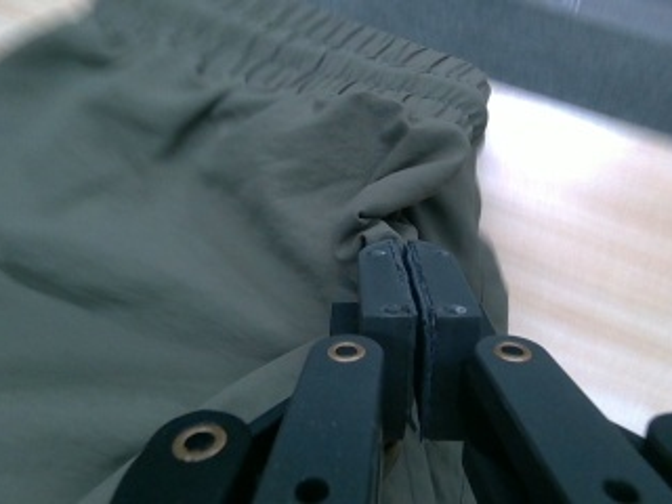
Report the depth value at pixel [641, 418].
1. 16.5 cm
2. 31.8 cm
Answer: 1. 16.5 cm
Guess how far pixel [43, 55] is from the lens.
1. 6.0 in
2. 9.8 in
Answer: 2. 9.8 in
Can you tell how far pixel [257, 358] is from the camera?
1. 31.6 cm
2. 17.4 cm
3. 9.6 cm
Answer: 2. 17.4 cm
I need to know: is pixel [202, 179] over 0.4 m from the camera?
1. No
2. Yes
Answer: 1. No
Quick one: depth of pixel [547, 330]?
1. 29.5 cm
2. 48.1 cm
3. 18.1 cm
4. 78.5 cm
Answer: 3. 18.1 cm
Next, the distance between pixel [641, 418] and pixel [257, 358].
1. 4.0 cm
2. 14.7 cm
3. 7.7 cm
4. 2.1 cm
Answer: 2. 14.7 cm
